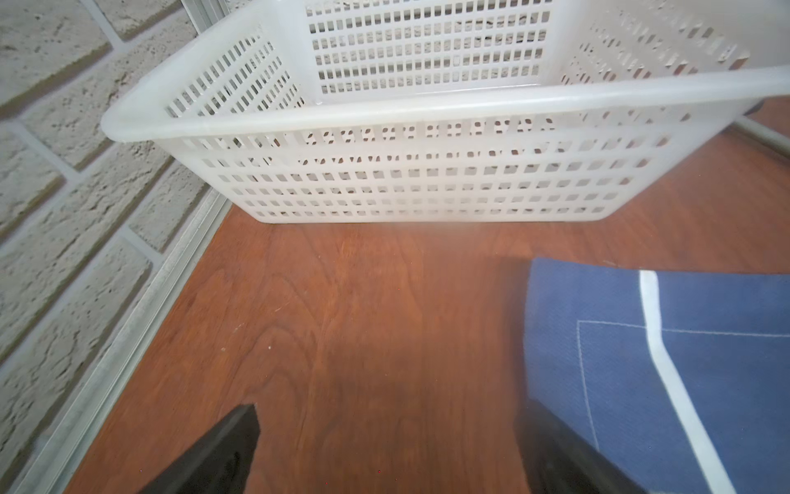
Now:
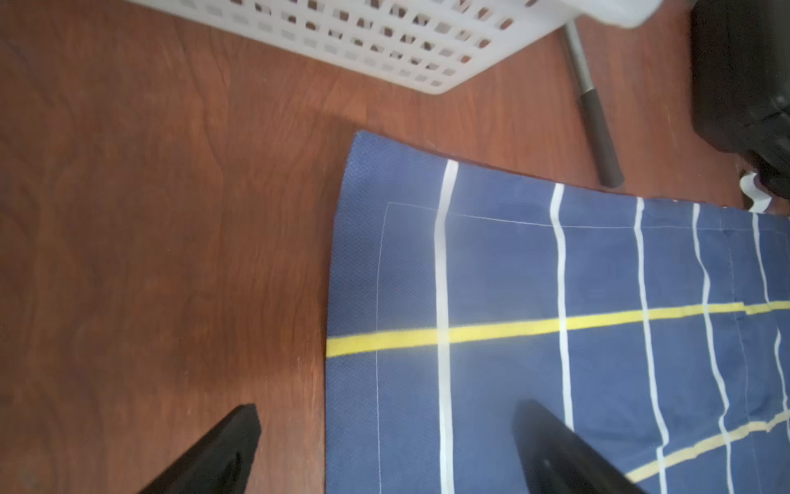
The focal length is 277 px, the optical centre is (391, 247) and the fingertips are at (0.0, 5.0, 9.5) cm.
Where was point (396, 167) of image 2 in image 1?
[578, 284]
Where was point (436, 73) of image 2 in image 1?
[596, 200]
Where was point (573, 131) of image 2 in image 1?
out of view
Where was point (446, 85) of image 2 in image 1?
[608, 209]
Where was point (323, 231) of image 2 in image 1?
[511, 353]
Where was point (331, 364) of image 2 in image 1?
out of view
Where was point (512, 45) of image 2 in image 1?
[672, 158]
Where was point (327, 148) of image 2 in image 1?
[501, 281]
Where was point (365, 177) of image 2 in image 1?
[548, 297]
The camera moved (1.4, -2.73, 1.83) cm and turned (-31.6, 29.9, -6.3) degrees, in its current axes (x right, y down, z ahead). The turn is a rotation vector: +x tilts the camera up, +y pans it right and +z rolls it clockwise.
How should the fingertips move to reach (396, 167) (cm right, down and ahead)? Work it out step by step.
Match in image 1: (578, 284)
Lens distortion: small, but non-square pixels can throw off triangulation
Depth ≈ 17.2 cm
Right of the camera ≈ 0.3 cm
Down from the camera ≈ -4.7 cm
Offset = (right, down, depth) - fingertips = (0.3, -4.7, 17.2) - (0.0, 5.0, 9.5) = (0.3, -9.7, 7.7) cm
If I closed now, would that point be between the fingertips? no
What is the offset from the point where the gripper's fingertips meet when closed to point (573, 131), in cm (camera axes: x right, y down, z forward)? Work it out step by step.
Match in image 1: out of view, so can't triangulate
Depth ≈ 24.3 cm
Right of the camera ≈ 16.1 cm
Down from the camera ≈ -9.6 cm
Offset = (right, down, depth) - fingertips = (16.1, -9.6, 24.3) - (0.0, 5.0, 9.5) = (16.1, -14.6, 14.8) cm
If I closed now, would that point be between the fingertips? no
